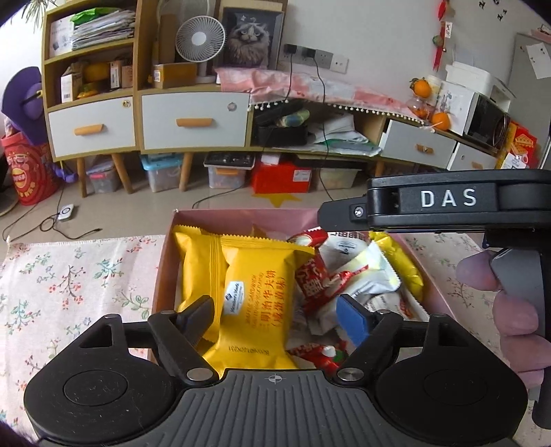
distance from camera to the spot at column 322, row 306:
20.1 centimeters.
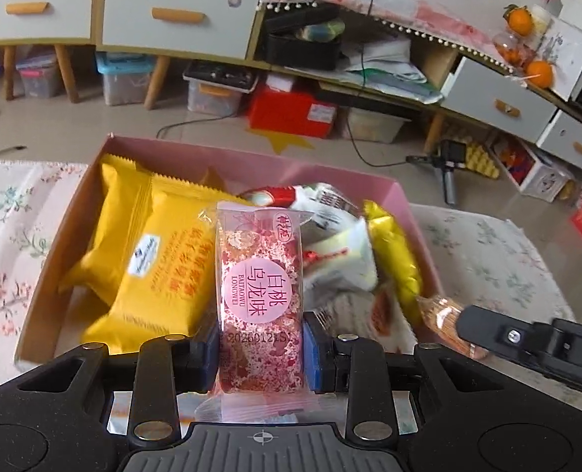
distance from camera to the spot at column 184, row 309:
16.6 centimeters.
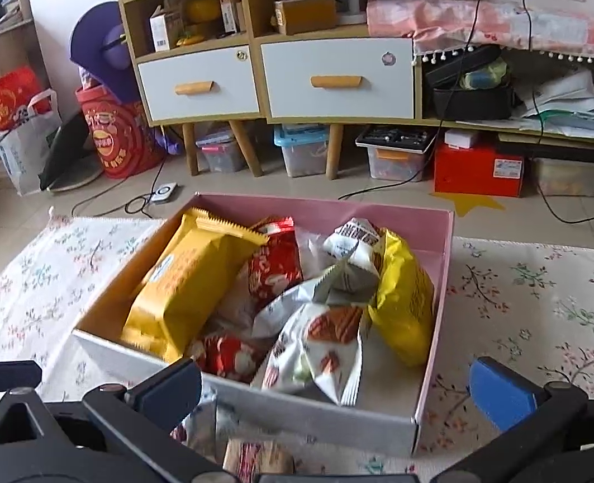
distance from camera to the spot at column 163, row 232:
36.7 centimeters.
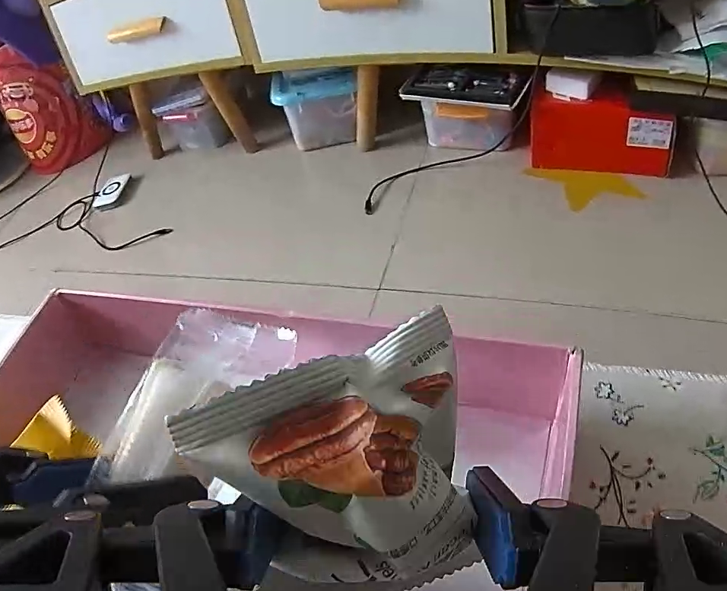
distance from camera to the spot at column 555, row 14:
65.7 centimeters.
